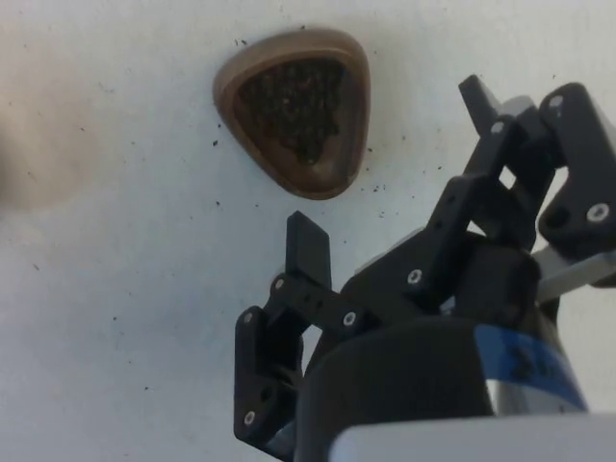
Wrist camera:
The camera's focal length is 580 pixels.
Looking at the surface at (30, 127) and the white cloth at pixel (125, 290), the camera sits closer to the surface at (30, 127).
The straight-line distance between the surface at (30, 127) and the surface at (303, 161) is fifteen centimetres.
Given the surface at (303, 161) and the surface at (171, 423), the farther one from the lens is the surface at (171, 423).
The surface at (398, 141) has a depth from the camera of thirty-three centimetres.
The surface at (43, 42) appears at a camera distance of twenty-eight centimetres.
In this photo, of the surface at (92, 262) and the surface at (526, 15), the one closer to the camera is the surface at (526, 15).
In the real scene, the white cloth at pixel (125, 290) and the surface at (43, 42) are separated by seventeen centimetres, point to point.
